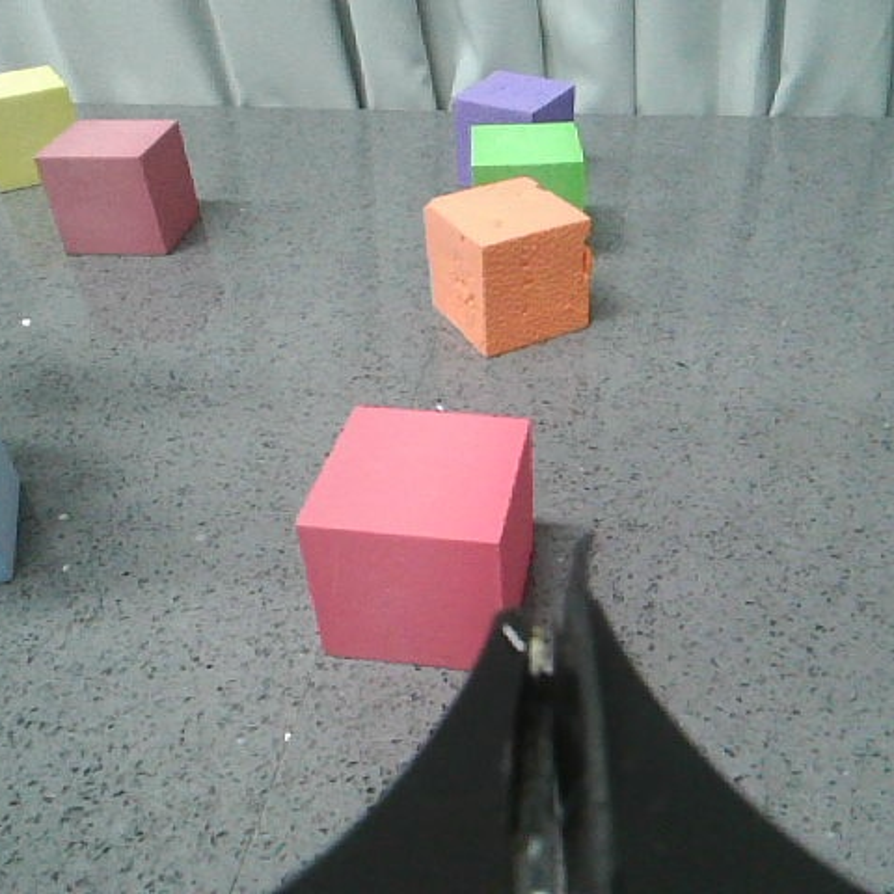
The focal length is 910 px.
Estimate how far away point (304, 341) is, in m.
0.464
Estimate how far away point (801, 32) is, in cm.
67.5
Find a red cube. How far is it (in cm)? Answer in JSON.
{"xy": [416, 520], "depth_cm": 27.0}
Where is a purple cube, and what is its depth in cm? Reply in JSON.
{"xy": [511, 97], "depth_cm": 57.9}
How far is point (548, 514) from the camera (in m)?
0.358
